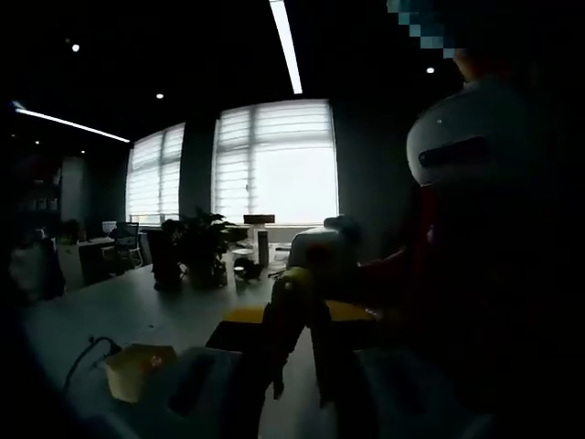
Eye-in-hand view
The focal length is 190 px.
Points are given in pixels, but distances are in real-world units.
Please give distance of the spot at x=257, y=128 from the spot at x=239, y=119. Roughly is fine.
I get 0.3 metres.

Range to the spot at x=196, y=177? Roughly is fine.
Around 2.5 metres.

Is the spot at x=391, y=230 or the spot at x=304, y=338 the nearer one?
Closer: the spot at x=304, y=338

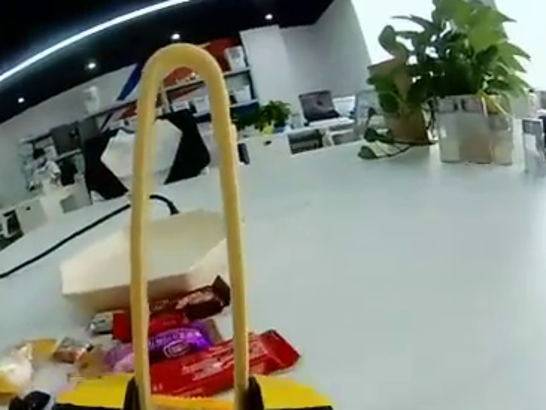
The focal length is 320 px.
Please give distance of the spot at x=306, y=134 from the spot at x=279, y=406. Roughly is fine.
I get 2.9 metres.

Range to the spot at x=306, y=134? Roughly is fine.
Around 2.8 metres.

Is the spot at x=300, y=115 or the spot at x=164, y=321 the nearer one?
Closer: the spot at x=164, y=321

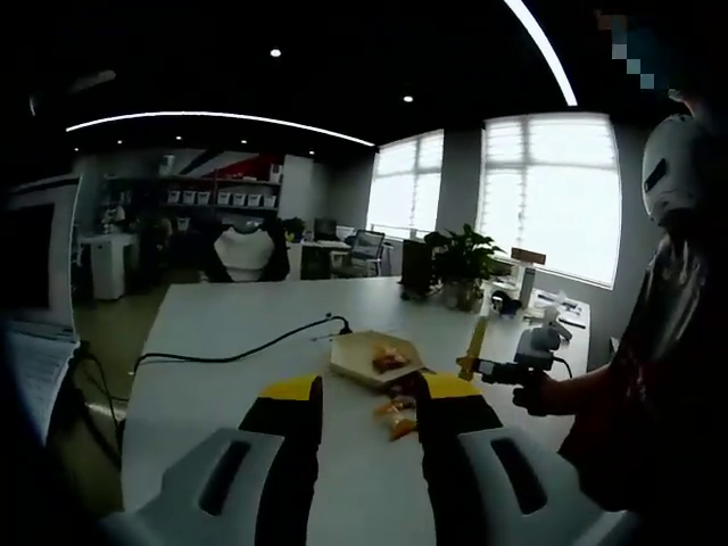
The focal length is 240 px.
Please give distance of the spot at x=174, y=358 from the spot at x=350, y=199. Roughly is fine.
I get 4.7 metres.

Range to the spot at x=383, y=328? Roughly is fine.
Around 0.7 metres.

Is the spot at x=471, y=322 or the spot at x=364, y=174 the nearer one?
Closer: the spot at x=471, y=322

